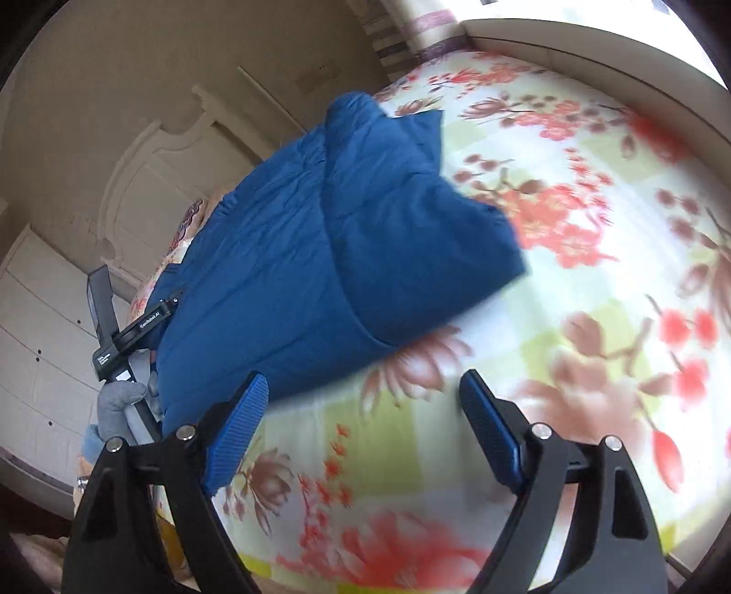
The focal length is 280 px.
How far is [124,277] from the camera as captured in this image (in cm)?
153.6

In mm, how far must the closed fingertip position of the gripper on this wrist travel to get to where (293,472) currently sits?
78

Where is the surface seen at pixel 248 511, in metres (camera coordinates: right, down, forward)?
(-0.079, 0.143, 0.140)

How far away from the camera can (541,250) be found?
4.79 inches

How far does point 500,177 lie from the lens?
0.160 metres

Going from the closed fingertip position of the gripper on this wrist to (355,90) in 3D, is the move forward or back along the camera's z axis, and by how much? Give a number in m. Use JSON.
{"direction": "forward", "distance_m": 0.789}

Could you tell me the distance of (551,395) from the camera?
9.0 cm

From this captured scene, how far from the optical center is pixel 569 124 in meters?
0.141

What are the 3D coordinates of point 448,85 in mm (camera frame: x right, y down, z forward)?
(111, -287, 283)

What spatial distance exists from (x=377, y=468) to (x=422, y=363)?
56 millimetres

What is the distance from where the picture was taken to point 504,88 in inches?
8.30

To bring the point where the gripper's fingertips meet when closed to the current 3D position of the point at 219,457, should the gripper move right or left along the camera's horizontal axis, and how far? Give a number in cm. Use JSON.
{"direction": "left", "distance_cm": 4.3}

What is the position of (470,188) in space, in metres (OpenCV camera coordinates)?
(0.071, -0.076, 0.170)

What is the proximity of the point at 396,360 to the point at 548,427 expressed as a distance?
0.086 m

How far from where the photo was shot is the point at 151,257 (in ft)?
4.777

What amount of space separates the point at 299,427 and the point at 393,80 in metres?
0.928

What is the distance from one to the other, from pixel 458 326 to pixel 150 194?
1.655 metres

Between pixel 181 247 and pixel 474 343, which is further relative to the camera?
pixel 181 247

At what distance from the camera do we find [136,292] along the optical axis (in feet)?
5.828

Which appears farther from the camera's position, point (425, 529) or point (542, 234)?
point (542, 234)

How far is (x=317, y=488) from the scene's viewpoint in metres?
0.126

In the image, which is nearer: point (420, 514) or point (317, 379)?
point (420, 514)

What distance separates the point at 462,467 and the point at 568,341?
0.069m

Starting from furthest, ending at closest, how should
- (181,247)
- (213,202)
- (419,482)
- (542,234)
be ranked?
1. (213,202)
2. (181,247)
3. (542,234)
4. (419,482)

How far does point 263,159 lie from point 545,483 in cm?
133.3

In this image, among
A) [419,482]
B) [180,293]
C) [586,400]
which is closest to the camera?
[586,400]

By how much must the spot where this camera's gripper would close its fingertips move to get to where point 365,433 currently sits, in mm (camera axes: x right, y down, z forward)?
(-1, 29, 0)
